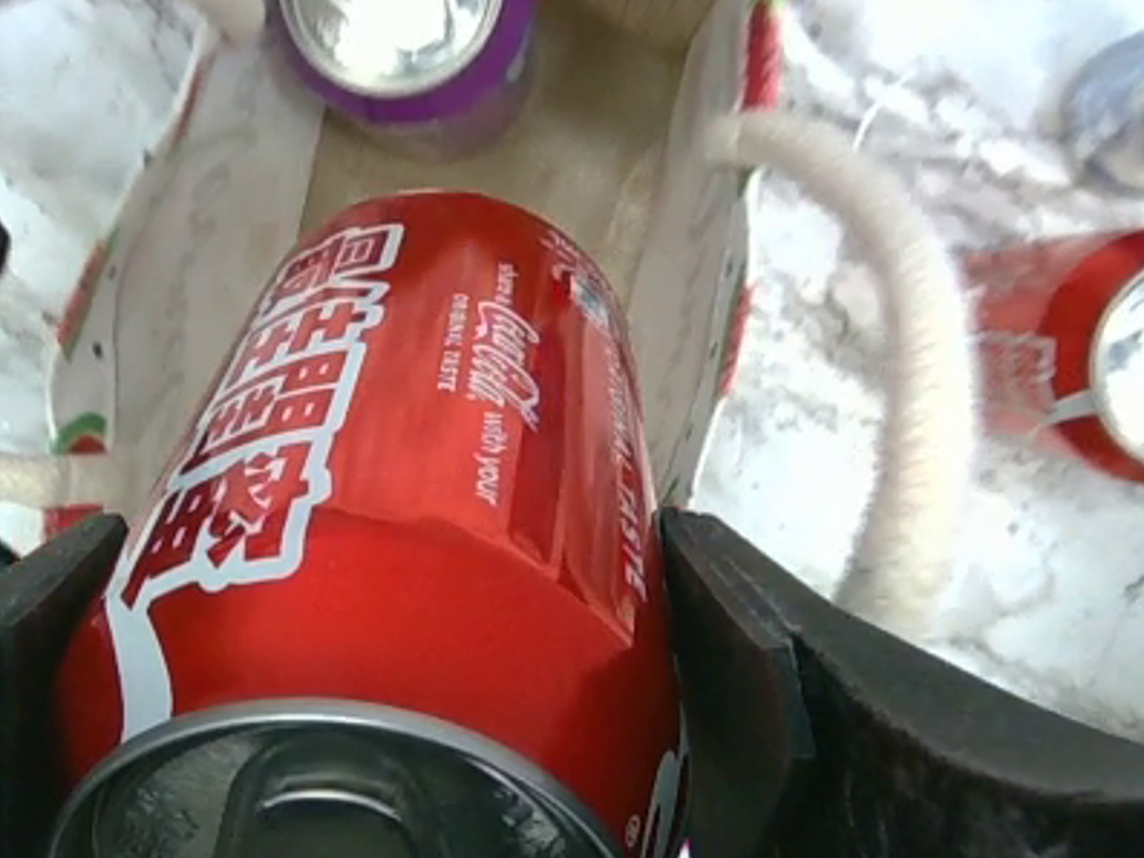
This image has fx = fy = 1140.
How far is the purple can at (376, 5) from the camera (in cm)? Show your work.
Real size ≈ 6.1 cm
Endpoints: (280, 5), (534, 5)
Apparent size = 534 - 280 = 254 px
Distance = focal length * real size / apparent size = 1140 * 6.1 / 254 = 27.4 cm
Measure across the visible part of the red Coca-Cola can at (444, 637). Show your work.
Real size ≈ 5.8 cm
Endpoints: (88, 623), (667, 646)
Apparent size = sqrt((667 - 88)^2 + (646 - 623)^2) = 579 px
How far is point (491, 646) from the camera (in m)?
0.099
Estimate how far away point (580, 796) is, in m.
0.097
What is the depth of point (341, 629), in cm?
9.7
